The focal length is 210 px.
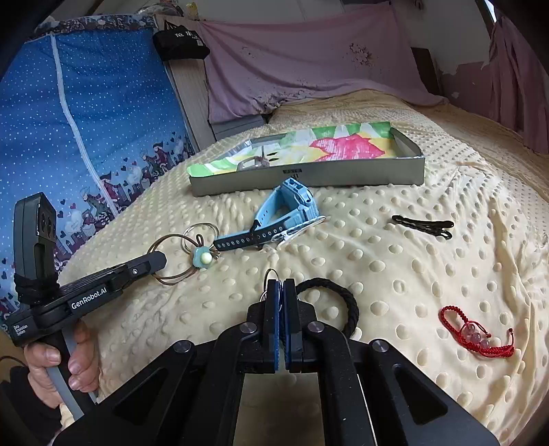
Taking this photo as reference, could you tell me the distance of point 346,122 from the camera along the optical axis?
0.638 metres

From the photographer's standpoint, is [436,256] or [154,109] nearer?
[436,256]

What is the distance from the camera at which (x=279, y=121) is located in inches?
38.37

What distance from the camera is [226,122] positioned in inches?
55.16

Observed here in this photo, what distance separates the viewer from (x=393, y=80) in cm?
112.6

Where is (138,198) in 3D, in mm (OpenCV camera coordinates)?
(-346, -82, 446)

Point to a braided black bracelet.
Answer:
(338, 302)

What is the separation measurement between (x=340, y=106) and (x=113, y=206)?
1.301 m

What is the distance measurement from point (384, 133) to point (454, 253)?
0.348m

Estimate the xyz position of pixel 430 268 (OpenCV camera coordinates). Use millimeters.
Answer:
(107, 25, 115)

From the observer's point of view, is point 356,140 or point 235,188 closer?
point 235,188

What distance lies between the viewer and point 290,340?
0.241 ft

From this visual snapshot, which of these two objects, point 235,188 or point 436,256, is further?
point 235,188

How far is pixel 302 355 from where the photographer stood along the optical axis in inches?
2.61

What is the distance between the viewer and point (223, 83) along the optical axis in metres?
1.328

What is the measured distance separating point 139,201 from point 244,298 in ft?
1.293

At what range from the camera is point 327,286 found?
134 millimetres

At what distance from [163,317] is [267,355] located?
0.419ft

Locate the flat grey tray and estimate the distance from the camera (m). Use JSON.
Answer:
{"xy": [308, 177], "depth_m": 0.247}
